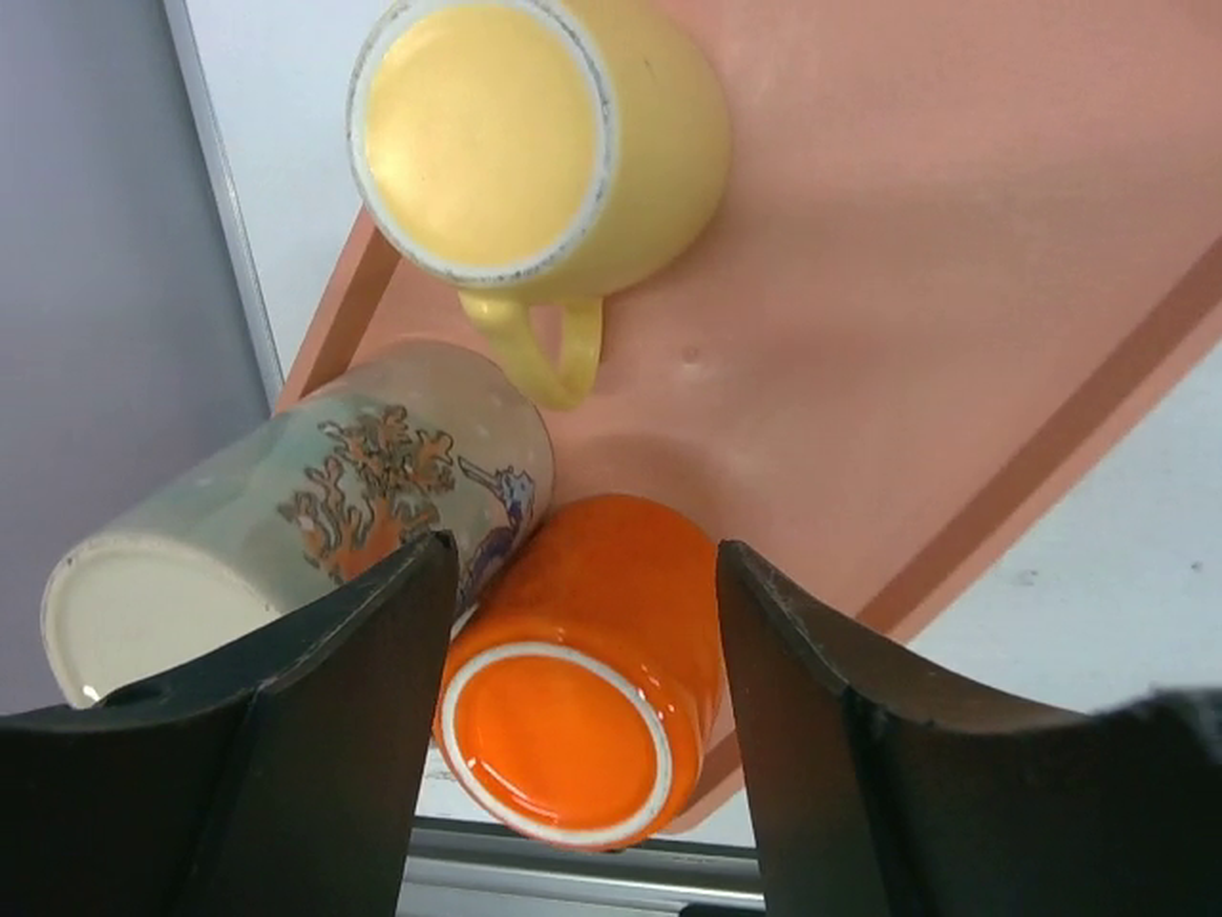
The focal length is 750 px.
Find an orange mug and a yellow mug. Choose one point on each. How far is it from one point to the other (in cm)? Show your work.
Orange mug: at (583, 682), depth ≈ 20.5 cm
Yellow mug: at (541, 142), depth ≈ 14.4 cm
Gap in the image plane ≈ 12.2 cm
Depth gap = 20.5 - 14.4 = 6.1 cm
Distance = √(gap in the image plane² + depth gap²) = √(12.2² + 6.1²) = 13.6 cm
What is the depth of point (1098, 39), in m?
0.20
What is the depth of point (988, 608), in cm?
27.5
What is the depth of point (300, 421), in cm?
20.3
